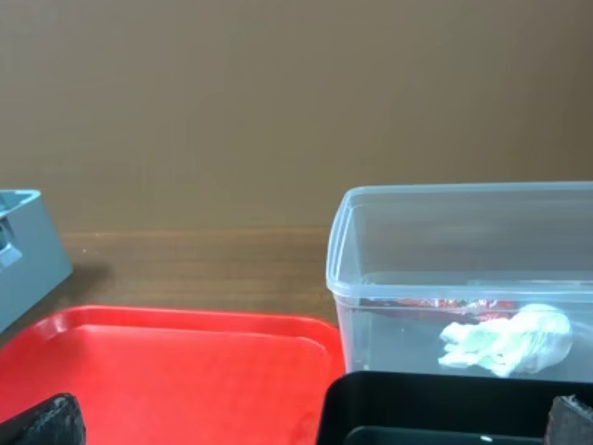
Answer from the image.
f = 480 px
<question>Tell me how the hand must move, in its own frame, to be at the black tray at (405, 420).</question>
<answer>6.0 cm right, 17.0 cm down and 17.0 cm forward, gripper frame.</answer>
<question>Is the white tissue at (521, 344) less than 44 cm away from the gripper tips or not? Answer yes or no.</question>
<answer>yes</answer>
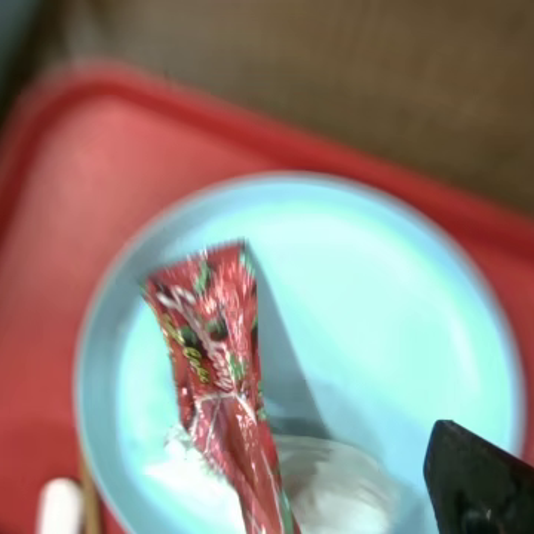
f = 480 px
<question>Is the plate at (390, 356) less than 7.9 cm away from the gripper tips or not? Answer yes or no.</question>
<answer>no</answer>
